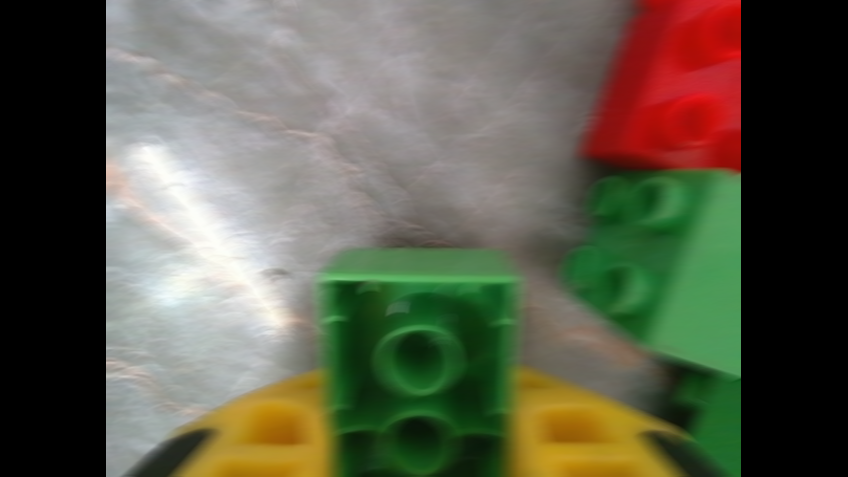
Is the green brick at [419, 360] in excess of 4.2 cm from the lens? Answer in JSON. {"value": true}
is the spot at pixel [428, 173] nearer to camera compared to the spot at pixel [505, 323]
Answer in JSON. {"value": false}
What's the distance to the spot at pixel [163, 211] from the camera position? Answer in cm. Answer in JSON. {"value_cm": 8.9}
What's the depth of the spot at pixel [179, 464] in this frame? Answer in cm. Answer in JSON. {"value_cm": 5.7}
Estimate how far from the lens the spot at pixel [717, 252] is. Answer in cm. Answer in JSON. {"value_cm": 6.6}
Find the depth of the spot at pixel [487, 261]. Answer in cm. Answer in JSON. {"value_cm": 7.7}
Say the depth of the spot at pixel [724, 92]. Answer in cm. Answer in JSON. {"value_cm": 7.4}
